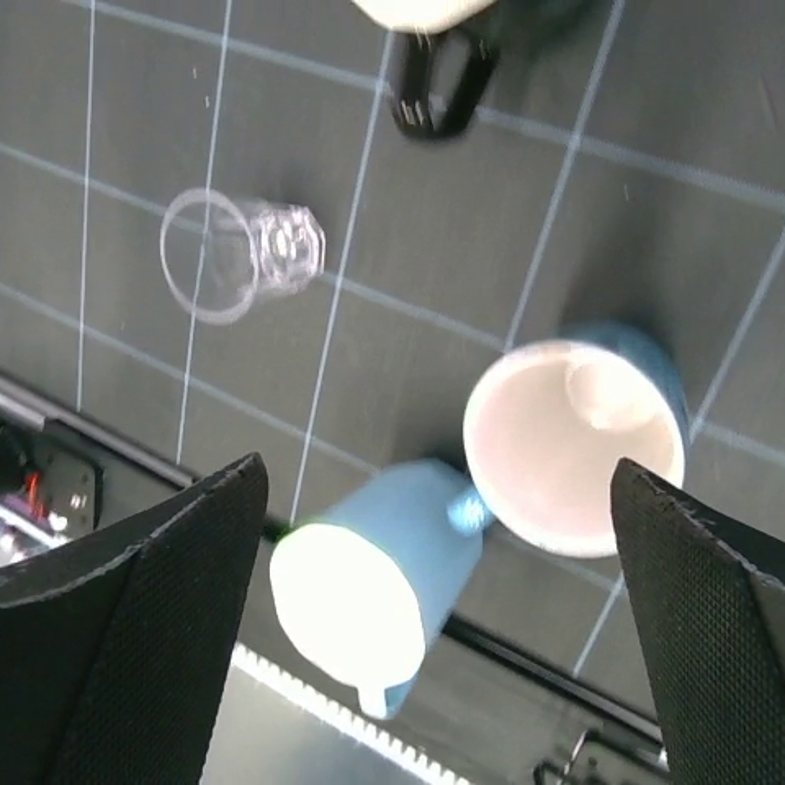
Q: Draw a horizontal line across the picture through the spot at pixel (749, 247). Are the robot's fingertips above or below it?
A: below
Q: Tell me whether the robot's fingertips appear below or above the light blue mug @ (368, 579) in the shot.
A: above
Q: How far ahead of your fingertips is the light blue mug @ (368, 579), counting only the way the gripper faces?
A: 4 cm
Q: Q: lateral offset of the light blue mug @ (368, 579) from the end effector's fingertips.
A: left 3 cm
